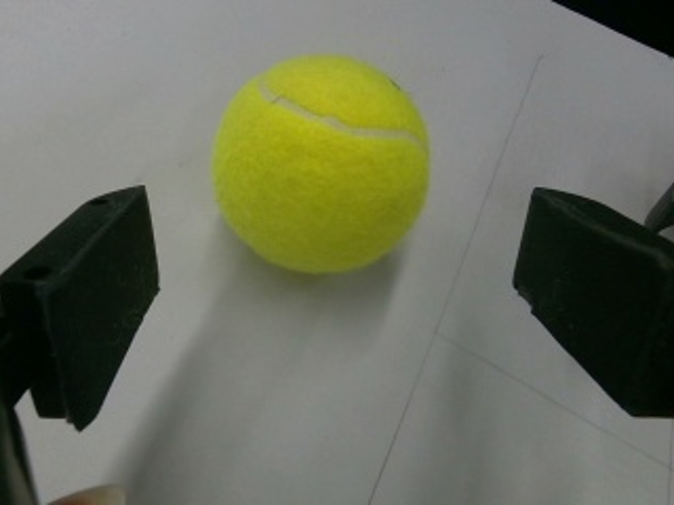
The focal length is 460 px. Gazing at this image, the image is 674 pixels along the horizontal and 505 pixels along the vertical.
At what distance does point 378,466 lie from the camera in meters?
0.14

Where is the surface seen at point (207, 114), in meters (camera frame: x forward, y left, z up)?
(0.187, 0.054, 0.058)

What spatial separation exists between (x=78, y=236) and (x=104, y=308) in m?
0.01

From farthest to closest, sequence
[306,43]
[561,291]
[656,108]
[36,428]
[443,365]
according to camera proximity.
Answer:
[656,108] > [306,43] > [443,365] > [36,428] > [561,291]

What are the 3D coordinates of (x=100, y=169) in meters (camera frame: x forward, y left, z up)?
(0.161, 0.087, 0.031)

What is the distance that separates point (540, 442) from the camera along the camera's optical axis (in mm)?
157

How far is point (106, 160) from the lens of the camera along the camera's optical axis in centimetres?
16.4

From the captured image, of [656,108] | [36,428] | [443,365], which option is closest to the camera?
[36,428]

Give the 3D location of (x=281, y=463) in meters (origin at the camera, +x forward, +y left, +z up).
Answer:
(0.131, 0.016, -0.062)

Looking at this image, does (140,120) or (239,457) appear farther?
(140,120)

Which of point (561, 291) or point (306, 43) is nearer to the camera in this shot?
point (561, 291)

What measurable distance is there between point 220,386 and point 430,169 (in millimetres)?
129

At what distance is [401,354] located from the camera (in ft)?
0.52

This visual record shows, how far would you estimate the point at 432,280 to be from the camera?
0.580 ft

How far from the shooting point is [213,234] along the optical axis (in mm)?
161

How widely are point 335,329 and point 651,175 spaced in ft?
0.62

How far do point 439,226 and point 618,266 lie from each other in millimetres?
114

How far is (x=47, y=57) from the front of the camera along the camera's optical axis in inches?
7.06

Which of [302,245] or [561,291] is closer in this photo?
[561,291]

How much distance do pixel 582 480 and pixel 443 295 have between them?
74 mm

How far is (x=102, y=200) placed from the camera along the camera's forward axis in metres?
0.09

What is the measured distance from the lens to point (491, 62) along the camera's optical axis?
0.828ft

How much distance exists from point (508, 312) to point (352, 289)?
0.06 meters
